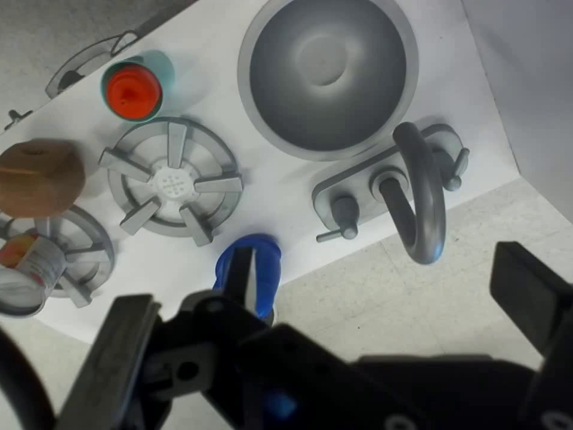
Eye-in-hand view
1. I need to know which is nearer the camera, the tap nozzle at (430,205) or the blue bottle at (269,263).
tap nozzle
2. Depth reading at the round grey sink bowl at (244,78) in millimeters? Leave out the unit.
408
3. How far off is the brown block at (36,178) from whoever took this picture in millimeters? Leave out the unit.
378
4. Estimate the true distance between the brown block at (36,178) and the blue bottle at (269,263). Answer in millimeters. Leave out the unit.
225
